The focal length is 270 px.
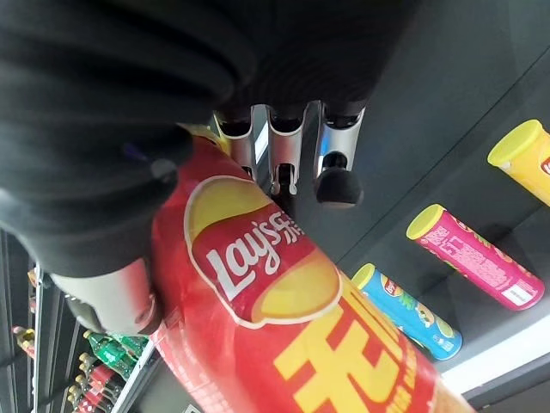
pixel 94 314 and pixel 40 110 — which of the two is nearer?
pixel 40 110

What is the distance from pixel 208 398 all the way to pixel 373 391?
0.152 ft

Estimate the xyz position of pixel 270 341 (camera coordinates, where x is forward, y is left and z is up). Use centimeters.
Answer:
(7.4, -0.2, -3.3)

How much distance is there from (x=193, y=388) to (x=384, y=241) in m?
0.57

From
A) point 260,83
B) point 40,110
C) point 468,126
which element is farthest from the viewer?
point 468,126

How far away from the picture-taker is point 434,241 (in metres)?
0.35

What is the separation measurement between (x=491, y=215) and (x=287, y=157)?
1.728ft

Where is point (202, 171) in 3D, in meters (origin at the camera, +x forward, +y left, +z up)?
(0.091, 0.020, 0.016)

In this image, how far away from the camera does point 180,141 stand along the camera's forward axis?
60mm

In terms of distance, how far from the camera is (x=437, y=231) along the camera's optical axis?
0.34 metres

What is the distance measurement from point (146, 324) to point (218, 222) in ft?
0.12

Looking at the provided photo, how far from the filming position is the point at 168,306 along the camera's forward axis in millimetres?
83

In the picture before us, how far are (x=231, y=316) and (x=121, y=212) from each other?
4.0cm

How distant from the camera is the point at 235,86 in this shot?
63 millimetres

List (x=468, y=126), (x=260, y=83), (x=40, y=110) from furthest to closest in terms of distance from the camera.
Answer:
1. (x=468, y=126)
2. (x=260, y=83)
3. (x=40, y=110)

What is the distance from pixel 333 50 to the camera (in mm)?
66

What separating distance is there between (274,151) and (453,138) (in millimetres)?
458

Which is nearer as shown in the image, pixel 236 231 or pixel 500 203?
pixel 236 231

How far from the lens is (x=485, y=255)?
34.2 cm

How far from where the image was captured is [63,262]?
0.06 m

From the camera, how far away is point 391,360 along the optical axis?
0.08 metres

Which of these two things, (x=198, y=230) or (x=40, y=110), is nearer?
(x=40, y=110)

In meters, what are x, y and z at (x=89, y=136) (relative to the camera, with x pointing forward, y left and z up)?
(0.045, 0.029, 0.014)
